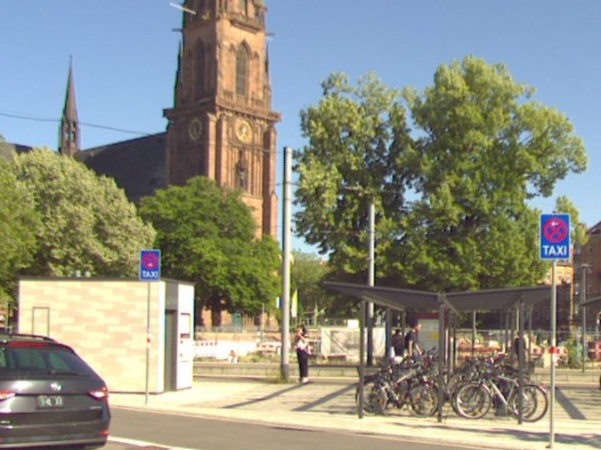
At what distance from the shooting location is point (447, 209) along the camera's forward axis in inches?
2241

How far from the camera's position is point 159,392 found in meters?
22.4

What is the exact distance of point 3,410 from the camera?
349 inches

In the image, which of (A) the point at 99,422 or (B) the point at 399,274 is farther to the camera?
(B) the point at 399,274

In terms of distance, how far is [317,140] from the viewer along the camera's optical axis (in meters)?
61.8

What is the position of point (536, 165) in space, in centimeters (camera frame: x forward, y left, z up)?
(5783, -1556, 380)

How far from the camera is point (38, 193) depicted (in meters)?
75.2

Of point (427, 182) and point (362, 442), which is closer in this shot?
point (362, 442)

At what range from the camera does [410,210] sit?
6341 cm

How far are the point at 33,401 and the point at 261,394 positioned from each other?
15068mm

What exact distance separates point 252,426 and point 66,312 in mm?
9181

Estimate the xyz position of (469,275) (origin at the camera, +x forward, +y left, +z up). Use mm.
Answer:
(56479, -10955, -3165)

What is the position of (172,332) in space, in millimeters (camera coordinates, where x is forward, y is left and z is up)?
(23769, 3354, -2771)

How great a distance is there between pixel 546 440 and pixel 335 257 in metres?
51.2

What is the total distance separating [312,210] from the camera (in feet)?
203

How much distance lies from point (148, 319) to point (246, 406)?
3.70 metres

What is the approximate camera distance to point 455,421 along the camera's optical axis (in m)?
16.5

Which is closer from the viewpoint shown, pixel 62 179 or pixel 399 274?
pixel 399 274

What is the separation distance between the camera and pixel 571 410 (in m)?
19.2

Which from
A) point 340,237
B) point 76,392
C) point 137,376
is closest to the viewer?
point 76,392

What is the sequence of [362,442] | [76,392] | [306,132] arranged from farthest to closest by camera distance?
[306,132] → [362,442] → [76,392]

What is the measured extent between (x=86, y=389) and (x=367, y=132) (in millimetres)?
58442

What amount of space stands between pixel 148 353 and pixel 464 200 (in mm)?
38776
